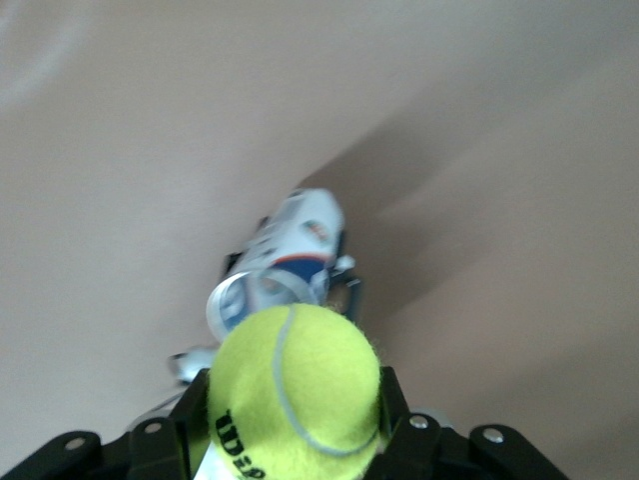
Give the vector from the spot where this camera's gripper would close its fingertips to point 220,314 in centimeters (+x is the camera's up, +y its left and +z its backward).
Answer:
(0.7, 6.3, -11.7)

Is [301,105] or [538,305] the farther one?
[538,305]

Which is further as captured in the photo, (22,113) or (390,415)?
(22,113)

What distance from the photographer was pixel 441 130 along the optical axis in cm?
40.0

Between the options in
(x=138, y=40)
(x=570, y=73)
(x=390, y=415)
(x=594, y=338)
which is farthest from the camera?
(x=594, y=338)

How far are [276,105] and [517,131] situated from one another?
251mm

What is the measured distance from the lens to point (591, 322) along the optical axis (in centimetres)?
47.7

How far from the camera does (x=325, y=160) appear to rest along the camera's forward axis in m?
0.425

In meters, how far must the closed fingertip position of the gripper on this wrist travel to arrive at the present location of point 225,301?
0.132

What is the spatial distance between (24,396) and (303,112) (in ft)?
2.173

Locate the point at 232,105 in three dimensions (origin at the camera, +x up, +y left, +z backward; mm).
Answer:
(145, 95, -410)

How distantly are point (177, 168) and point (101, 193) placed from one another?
0.107 meters

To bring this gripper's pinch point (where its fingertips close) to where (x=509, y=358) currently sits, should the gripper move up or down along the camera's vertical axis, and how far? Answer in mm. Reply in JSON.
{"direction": "down", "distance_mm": 96}

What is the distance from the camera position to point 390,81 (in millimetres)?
385

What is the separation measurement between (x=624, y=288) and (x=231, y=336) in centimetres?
50.4

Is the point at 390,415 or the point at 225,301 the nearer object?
the point at 390,415

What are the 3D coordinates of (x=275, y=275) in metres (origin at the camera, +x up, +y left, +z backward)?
(-0.025, 0.034, -0.283)

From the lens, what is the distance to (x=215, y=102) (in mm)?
409

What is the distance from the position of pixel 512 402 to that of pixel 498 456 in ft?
1.735

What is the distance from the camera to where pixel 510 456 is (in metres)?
0.095

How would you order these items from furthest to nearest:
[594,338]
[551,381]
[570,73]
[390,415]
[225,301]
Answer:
1. [551,381]
2. [594,338]
3. [570,73]
4. [225,301]
5. [390,415]

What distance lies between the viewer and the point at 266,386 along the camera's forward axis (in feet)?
0.375

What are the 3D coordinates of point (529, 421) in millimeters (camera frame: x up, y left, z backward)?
(-259, -299, -550)

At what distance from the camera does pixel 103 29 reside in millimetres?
389

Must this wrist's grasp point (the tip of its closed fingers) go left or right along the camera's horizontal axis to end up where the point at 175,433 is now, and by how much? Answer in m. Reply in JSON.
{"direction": "left", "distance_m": 0.031}

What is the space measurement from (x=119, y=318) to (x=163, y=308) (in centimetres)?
7.3

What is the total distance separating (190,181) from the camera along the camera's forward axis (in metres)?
0.449
